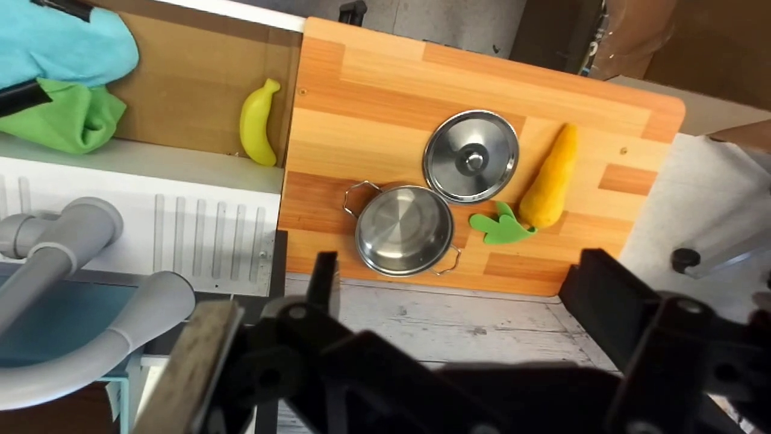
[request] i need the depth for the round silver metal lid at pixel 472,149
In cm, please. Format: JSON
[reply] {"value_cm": 43.3}
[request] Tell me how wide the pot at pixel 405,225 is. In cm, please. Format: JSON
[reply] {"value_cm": 9.8}
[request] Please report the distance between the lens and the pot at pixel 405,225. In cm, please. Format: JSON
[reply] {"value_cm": 45.5}
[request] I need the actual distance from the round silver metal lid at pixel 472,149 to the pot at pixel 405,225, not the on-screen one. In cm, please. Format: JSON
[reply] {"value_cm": 10.1}
